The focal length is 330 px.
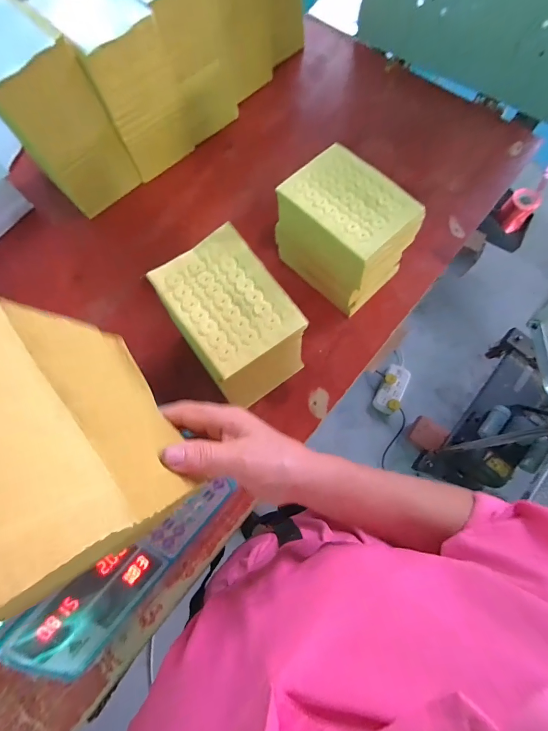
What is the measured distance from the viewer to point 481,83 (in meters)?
0.695

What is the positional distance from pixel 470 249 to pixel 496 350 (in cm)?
42.4

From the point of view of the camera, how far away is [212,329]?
0.371 metres

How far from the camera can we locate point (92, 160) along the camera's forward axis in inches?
20.80

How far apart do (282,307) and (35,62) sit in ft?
1.426

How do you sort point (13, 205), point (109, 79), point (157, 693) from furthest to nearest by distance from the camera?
point (13, 205)
point (109, 79)
point (157, 693)

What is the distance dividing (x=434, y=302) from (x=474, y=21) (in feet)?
3.032

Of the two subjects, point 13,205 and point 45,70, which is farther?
point 13,205

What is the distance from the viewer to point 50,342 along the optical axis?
221mm

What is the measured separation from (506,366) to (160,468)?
1.344 m

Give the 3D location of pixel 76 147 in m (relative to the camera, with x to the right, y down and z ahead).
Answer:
(-0.300, -0.330, 0.503)

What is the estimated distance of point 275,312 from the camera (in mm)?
378

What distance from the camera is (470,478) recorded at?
42.30 inches

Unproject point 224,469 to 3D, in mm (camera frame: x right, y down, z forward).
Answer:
(-37, 77, 245)

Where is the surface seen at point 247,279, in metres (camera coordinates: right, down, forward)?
(-0.031, -0.100, 0.388)

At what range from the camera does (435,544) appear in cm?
29.0

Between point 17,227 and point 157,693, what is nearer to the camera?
point 157,693

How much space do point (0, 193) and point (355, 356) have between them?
62.6 centimetres

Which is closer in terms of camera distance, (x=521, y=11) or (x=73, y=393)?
(x=73, y=393)

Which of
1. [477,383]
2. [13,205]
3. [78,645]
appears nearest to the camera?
[78,645]

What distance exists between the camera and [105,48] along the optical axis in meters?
0.447

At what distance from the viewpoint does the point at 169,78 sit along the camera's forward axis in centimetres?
52.4

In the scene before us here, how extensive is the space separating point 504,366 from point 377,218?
42.30 inches
